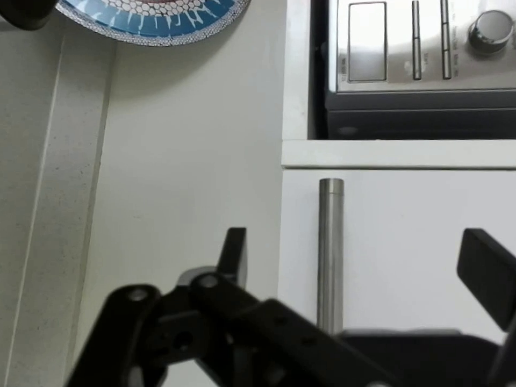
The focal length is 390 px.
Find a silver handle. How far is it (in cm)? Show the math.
Position in the image: (330, 252)
Endpoints: (317, 256), (343, 256)
Size in pixels = 343 - 317 = 26 px
Actual size ~ 1.6 cm
Depth = focal length * actual size / size in pixels = 390 * 1.6 / 26 = 24.0 cm
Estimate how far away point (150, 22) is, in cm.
66.9
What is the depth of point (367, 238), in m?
0.266
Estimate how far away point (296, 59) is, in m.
0.300
